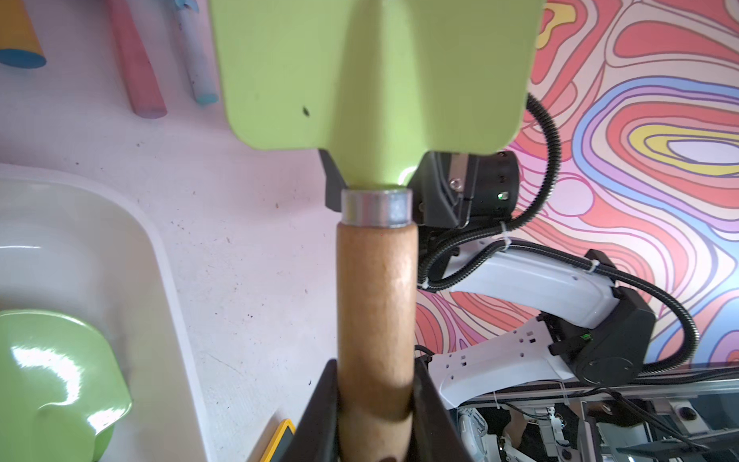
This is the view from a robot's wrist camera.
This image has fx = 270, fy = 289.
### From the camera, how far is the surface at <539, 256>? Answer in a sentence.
The surface at <539, 256> appears at a camera distance of 295 millimeters.

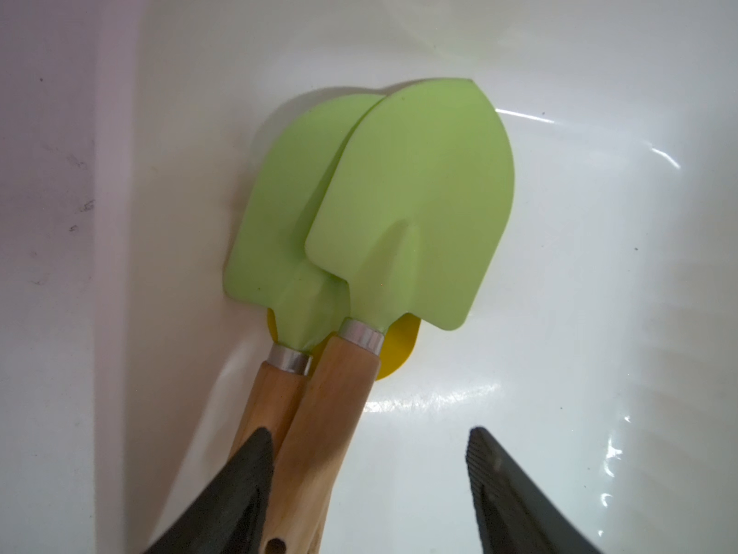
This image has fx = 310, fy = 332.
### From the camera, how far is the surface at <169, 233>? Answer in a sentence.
The surface at <169, 233> appears at a camera distance of 134 millimeters.

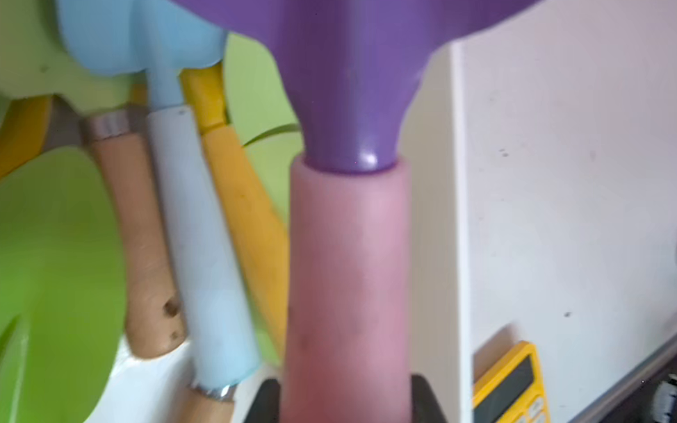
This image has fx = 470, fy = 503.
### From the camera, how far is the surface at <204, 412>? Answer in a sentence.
The surface at <204, 412> appears at a camera distance of 192 millimeters.

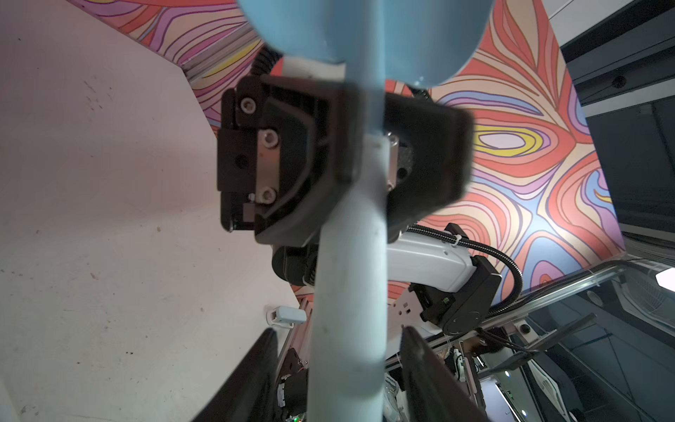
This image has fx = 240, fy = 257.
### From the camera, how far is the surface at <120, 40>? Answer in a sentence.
The surface at <120, 40> appears at a camera distance of 438 millimeters.

